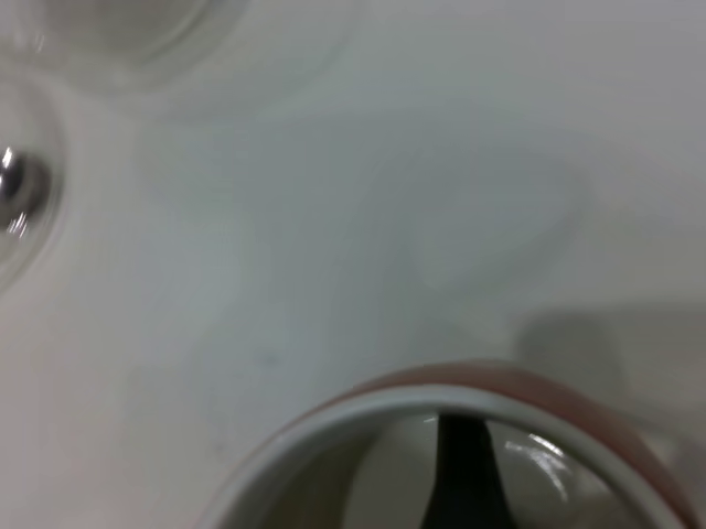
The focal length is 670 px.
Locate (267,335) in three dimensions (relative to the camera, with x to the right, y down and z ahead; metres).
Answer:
(-0.023, 0.019, 0.191)

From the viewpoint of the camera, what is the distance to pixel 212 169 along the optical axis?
206 millimetres

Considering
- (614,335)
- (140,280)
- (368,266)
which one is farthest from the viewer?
(140,280)

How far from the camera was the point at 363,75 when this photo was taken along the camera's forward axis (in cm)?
19.6

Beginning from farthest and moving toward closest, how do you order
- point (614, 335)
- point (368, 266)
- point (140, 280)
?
1. point (140, 280)
2. point (368, 266)
3. point (614, 335)

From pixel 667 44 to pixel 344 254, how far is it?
97mm

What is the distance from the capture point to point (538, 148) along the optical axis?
0.176 meters

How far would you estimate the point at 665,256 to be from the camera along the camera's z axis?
0.158 metres

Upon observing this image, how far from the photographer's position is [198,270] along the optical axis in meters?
0.202

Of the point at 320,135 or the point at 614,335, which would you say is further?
the point at 320,135

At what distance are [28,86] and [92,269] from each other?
0.238 ft

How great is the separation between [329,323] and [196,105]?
0.083 meters

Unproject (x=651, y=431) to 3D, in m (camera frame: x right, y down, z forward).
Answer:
(0.070, 0.037, 0.156)

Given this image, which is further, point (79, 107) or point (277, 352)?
point (79, 107)

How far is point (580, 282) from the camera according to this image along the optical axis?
6.56 inches

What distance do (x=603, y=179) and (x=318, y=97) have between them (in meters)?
0.084

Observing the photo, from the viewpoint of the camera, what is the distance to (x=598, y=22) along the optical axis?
173 millimetres

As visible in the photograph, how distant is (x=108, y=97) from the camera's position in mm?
222

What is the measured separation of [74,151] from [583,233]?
16.1cm

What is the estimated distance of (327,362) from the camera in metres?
0.184

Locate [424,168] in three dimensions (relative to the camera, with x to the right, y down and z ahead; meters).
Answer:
(0.021, -0.028, 0.185)

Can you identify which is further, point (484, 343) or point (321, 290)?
point (321, 290)

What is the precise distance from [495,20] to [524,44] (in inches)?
0.44
